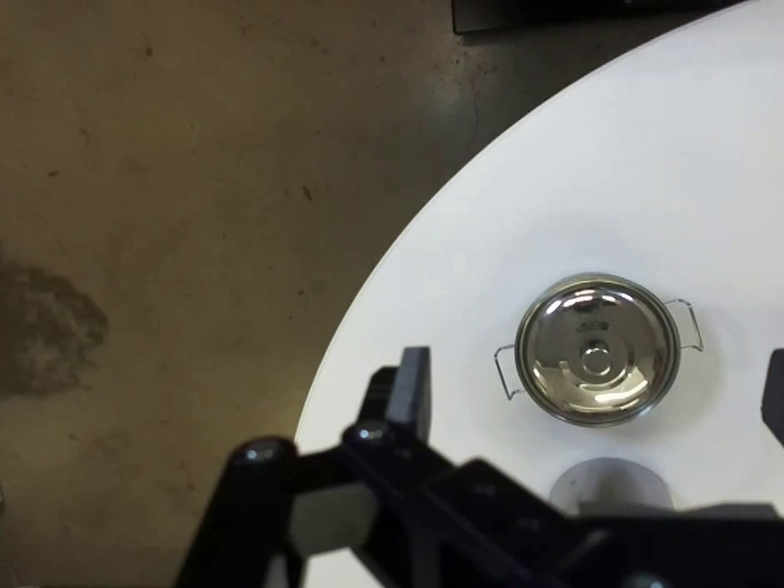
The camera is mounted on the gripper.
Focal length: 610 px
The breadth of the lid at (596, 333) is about 9.2cm.
